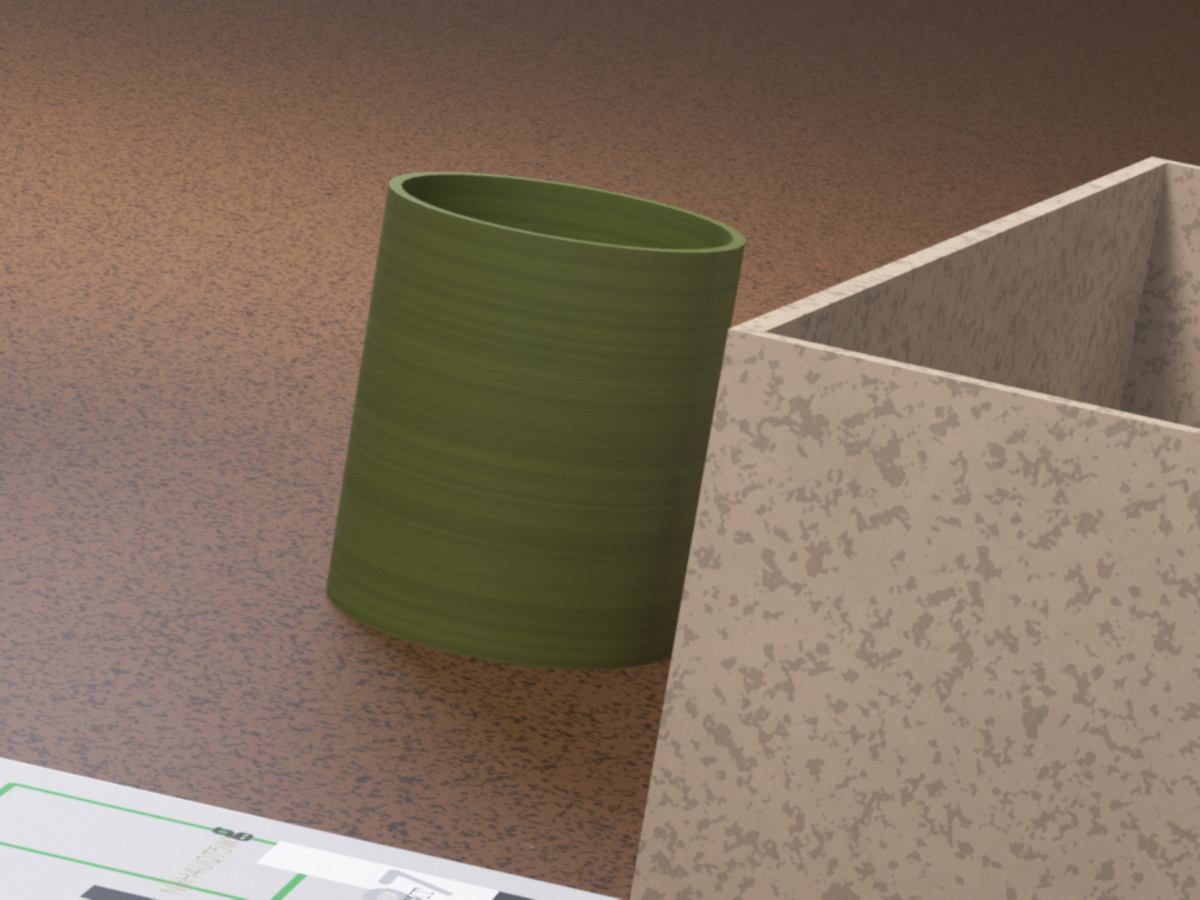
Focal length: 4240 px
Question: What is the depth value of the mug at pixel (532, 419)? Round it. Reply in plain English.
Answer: It's about 0.97 metres away.

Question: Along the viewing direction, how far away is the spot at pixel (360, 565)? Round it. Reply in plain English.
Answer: Close to 1.00 metres.

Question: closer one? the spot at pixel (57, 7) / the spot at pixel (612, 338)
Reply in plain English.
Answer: The spot at pixel (612, 338), it seems.

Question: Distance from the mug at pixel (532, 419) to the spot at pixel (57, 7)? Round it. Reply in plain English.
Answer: Estimated: 1.07 metres.

